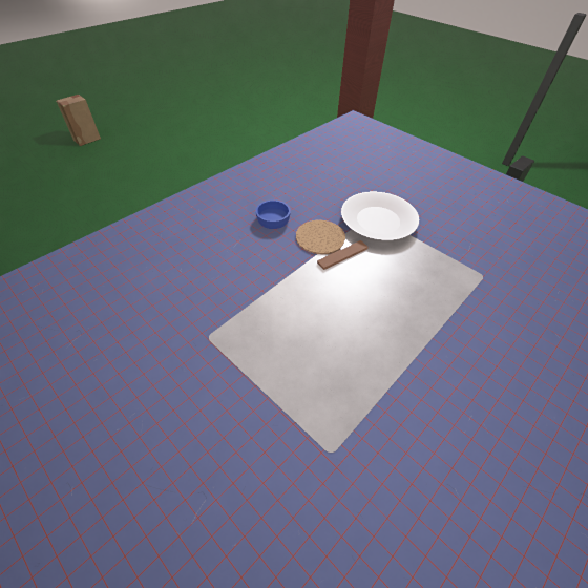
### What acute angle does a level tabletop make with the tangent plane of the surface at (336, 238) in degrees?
0 degrees

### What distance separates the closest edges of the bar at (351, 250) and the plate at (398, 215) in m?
0.012 m

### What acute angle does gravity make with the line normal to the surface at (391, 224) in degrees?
0 degrees

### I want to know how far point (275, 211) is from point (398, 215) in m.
0.275 m

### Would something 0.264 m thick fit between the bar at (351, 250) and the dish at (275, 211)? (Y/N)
N

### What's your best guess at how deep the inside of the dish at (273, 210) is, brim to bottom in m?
0.018 m

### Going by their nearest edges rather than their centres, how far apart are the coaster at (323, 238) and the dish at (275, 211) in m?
0.029 m

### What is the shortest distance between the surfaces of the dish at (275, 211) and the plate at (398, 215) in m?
0.111 m

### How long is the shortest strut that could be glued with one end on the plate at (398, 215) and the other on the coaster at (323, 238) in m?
0.016 m

